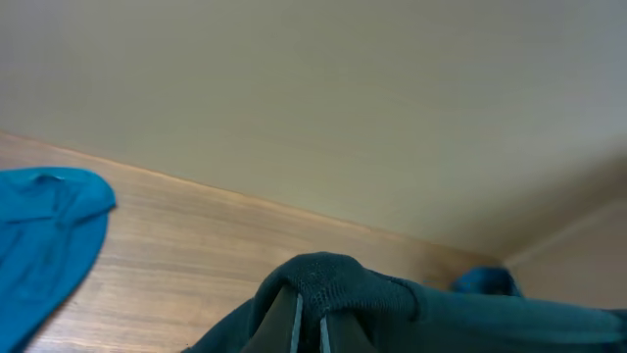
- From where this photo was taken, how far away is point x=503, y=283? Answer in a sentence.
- I'd say 77.0 centimetres.
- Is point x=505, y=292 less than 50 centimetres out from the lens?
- No
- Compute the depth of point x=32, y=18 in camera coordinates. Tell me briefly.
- 48.9 centimetres, roughly.
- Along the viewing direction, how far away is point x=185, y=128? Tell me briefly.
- 64.6 centimetres.
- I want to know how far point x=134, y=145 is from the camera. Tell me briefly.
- Maybe 67.0 centimetres.
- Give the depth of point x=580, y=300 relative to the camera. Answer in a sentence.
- The camera is 82.5 centimetres from point x=580, y=300.
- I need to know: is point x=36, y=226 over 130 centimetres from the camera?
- No
